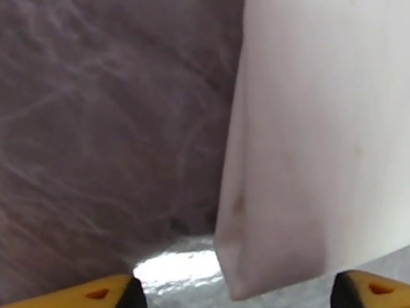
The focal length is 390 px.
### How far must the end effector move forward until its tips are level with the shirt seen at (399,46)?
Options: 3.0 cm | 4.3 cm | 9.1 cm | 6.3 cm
4.3 cm

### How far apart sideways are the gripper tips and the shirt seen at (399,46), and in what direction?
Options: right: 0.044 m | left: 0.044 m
right: 0.044 m

